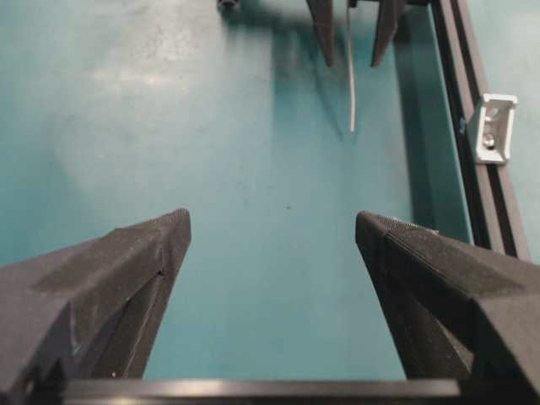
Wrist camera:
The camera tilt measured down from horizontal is 55°.
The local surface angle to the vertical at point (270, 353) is 90°.
